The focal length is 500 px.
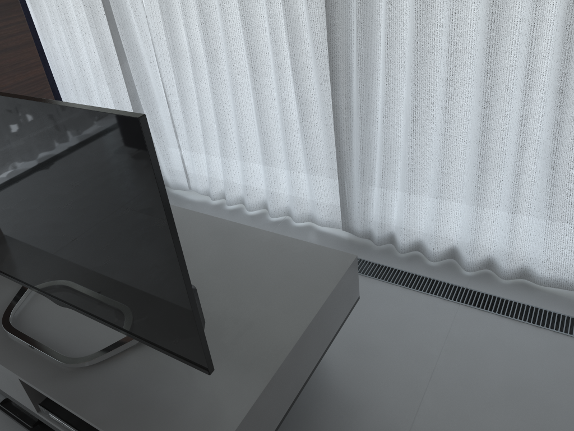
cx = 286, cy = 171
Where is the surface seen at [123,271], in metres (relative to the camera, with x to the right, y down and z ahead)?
(-0.40, 0.25, 1.23)

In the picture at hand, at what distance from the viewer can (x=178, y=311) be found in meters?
1.18

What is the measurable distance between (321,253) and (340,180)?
2.54ft

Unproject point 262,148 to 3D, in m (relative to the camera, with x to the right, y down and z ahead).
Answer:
(-0.13, -0.12, 2.63)

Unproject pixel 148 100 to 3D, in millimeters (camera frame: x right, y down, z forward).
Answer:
(-829, -424, 2959)

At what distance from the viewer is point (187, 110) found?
110 inches

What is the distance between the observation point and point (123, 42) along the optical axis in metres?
2.78

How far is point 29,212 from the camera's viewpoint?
1.35 m

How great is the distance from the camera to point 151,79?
2913mm

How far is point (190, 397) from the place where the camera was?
1294mm

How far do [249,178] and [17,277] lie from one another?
1.40 m

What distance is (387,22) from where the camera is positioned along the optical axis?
1943 mm

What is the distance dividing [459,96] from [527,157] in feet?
1.15

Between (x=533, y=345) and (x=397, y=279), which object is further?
(x=397, y=279)

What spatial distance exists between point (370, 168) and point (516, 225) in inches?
26.4

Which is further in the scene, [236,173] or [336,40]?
[236,173]

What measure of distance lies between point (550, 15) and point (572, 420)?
1.35 m

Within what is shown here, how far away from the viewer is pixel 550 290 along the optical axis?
2.14 m

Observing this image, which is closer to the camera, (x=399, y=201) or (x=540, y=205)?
(x=540, y=205)

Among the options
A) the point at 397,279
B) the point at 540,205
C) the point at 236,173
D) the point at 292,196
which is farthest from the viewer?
the point at 236,173

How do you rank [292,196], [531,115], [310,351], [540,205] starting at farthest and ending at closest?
[292,196] > [540,205] > [531,115] > [310,351]

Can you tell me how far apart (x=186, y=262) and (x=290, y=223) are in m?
1.08

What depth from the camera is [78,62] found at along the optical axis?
312cm
